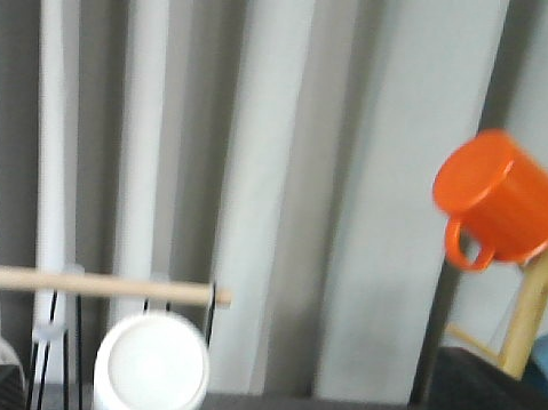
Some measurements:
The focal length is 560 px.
The width across the cup at (x=498, y=197) works out to 0.098 meters.
Looking through the camera, the cup at (x=498, y=197) is about 0.397 meters away.
